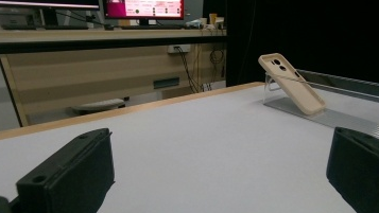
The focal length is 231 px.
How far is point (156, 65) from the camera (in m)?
1.591
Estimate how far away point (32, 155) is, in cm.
32.0
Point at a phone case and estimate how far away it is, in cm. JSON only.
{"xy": [290, 83], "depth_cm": 46.7}
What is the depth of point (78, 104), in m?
1.401
